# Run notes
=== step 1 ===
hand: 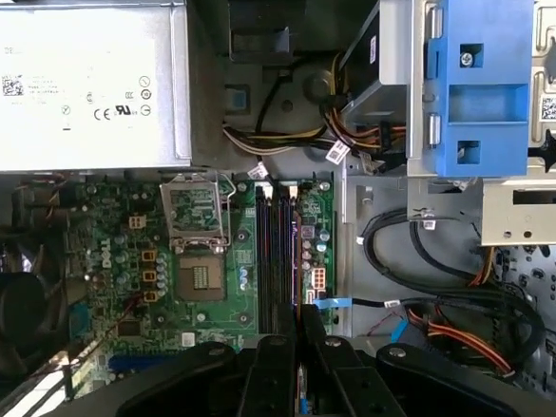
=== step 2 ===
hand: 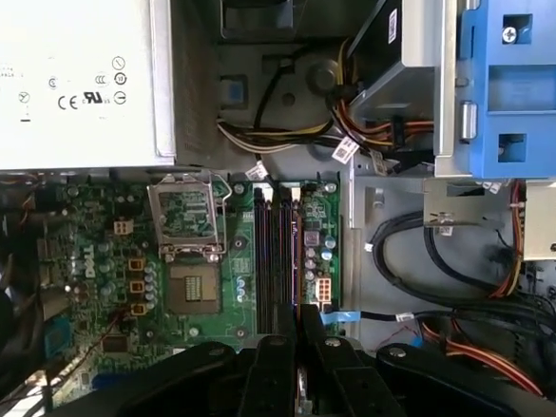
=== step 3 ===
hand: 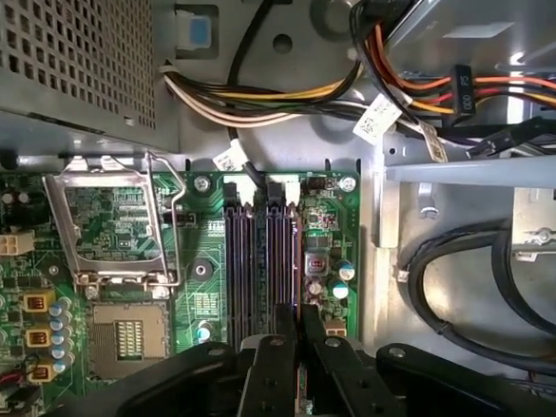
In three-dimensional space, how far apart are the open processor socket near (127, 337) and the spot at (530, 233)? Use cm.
It's about 19.2 cm.
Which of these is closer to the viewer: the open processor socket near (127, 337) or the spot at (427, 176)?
The nearer one is the spot at (427, 176).
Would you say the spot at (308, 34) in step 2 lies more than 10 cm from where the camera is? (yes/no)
yes
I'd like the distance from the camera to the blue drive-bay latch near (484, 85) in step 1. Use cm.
About 17.3 cm.
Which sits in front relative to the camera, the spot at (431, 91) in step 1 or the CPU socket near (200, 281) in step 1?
Pretty sure it's the spot at (431, 91) in step 1.
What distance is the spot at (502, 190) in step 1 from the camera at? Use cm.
I'd say 18.5 cm.
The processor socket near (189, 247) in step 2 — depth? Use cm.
That's 29.5 cm.
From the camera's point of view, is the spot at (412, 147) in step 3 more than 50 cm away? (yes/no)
no
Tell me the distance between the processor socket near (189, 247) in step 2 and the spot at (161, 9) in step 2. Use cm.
About 18.5 cm, straight-line.
